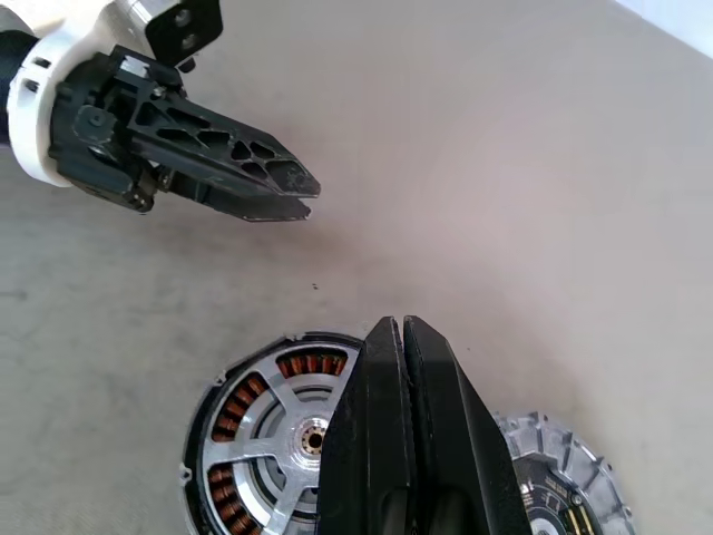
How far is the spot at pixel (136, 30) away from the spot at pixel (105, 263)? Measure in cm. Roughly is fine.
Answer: 11 centimeters.
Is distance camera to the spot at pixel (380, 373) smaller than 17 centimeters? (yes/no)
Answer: Yes.
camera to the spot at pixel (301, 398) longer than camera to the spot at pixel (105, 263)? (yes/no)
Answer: No.
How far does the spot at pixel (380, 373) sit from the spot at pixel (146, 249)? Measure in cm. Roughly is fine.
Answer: 18 centimeters.
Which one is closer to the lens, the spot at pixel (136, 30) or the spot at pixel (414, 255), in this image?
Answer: The spot at pixel (136, 30).
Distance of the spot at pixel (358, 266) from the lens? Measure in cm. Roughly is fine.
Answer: 23 centimeters.
